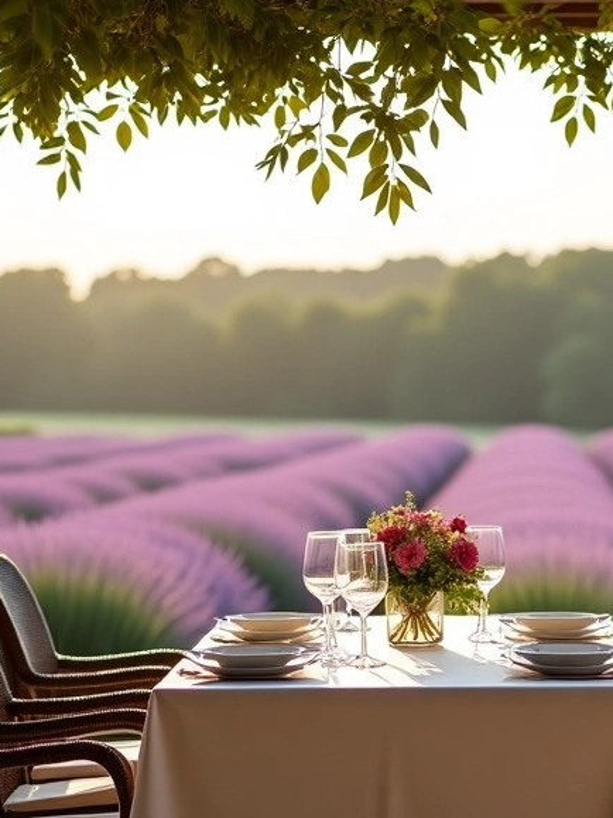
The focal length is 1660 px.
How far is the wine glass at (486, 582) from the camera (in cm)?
372.7
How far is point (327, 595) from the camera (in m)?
3.469
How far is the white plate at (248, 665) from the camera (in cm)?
323.2
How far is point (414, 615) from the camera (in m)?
3.797
